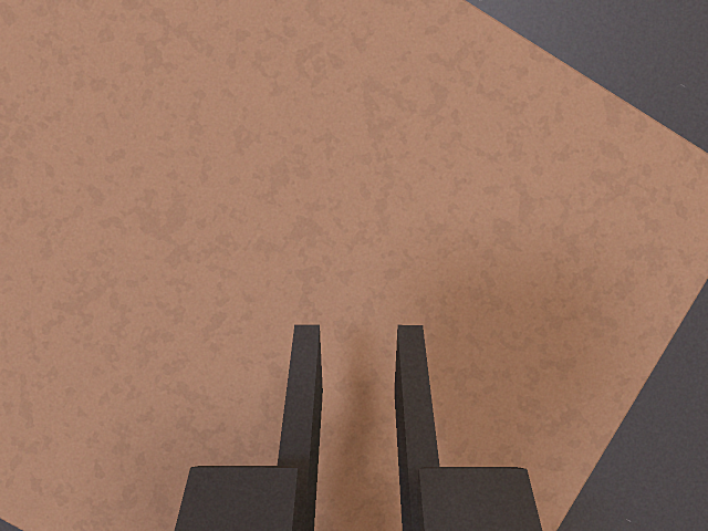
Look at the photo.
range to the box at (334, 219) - 6.5 inches
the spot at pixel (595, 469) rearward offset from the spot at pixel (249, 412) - 2.3 inches
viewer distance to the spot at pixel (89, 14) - 6.3 inches
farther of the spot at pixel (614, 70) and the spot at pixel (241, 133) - the spot at pixel (614, 70)
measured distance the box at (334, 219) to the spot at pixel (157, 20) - 2.7 inches
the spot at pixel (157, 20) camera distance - 6.4 inches
